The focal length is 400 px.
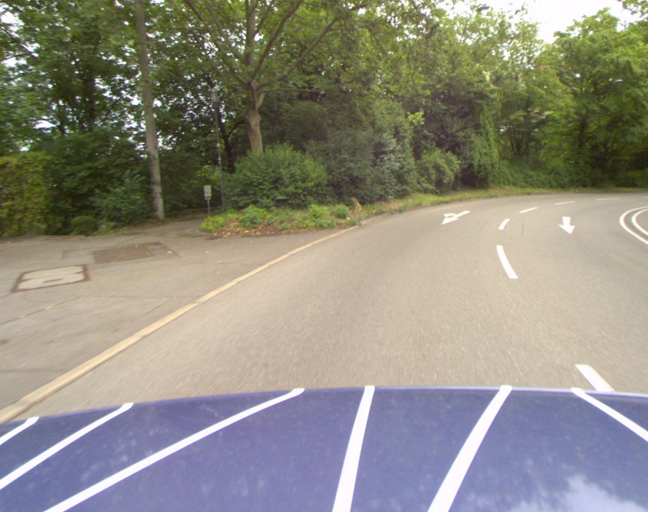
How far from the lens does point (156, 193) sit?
14.6m

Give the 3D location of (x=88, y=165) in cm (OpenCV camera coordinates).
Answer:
(-720, -292, 1326)

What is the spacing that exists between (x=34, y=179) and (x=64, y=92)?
4812 mm

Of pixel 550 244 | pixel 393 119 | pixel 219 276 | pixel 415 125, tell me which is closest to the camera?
pixel 219 276

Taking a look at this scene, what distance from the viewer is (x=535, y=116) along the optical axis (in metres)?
29.6

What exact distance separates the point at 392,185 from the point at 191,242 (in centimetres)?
883

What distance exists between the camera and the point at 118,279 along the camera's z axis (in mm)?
7648

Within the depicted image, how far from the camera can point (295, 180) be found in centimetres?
1297

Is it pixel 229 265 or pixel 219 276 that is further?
pixel 229 265

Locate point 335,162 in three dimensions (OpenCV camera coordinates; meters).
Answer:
(0.55, -3.72, 15.79)

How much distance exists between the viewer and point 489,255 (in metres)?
8.46

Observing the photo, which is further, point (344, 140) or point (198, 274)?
point (344, 140)

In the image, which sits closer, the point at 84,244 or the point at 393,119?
the point at 84,244

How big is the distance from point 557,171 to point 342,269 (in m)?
30.5

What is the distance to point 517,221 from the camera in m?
13.9

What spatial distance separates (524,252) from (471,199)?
47.4 ft

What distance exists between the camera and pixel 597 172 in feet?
108

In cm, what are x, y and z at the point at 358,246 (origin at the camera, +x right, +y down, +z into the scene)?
(91, -26, 976)

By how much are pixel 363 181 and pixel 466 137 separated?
11.9 metres

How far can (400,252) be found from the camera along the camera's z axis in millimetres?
8978

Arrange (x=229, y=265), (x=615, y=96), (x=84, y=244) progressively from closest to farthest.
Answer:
(x=229, y=265) < (x=84, y=244) < (x=615, y=96)

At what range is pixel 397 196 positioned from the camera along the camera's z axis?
18.7m

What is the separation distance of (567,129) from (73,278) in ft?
132
